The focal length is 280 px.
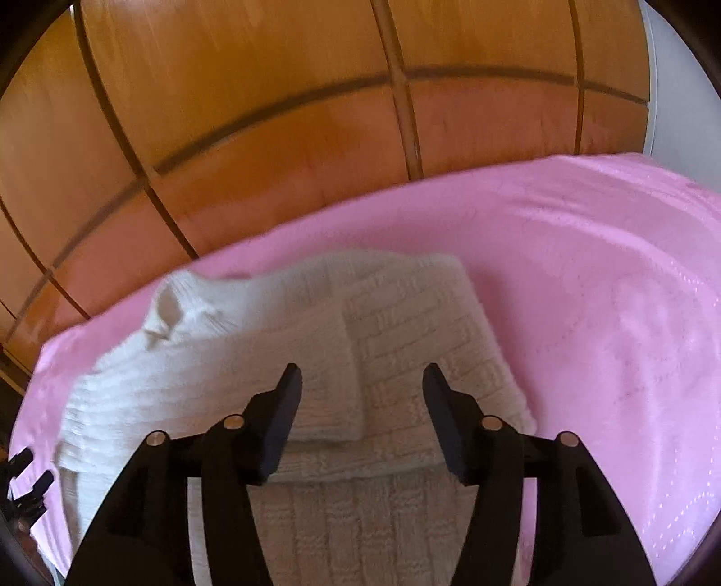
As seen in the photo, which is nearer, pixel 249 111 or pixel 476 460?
pixel 476 460

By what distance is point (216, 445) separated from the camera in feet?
0.221

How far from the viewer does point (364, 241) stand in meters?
0.323

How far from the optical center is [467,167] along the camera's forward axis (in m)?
0.393

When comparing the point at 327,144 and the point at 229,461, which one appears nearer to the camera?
the point at 229,461

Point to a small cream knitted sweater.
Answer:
(395, 324)

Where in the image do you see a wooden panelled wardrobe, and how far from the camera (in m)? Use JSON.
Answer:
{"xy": [293, 113], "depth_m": 0.296}

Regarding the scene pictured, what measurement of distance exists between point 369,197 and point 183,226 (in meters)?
0.307

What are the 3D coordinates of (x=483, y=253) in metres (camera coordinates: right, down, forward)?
(0.128, -0.050, 0.264)

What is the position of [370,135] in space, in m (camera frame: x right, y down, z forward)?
(0.016, -0.234, 0.341)

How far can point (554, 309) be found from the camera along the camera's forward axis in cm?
19.5

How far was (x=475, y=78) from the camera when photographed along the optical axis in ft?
0.885

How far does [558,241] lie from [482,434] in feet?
0.895

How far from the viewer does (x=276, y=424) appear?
85 mm

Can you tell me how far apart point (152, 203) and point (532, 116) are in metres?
0.633

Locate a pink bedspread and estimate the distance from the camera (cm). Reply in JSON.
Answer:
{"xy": [586, 279], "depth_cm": 20.2}

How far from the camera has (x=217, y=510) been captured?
4.6 centimetres

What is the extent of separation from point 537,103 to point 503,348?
1.351 feet

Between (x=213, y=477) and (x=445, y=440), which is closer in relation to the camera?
(x=213, y=477)

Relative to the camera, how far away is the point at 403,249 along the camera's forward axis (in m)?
0.299
